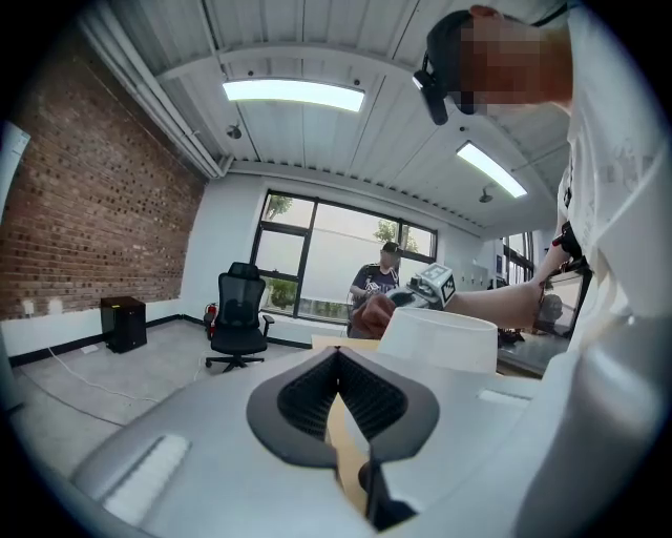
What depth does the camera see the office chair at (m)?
~1.6 metres
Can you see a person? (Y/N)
Y
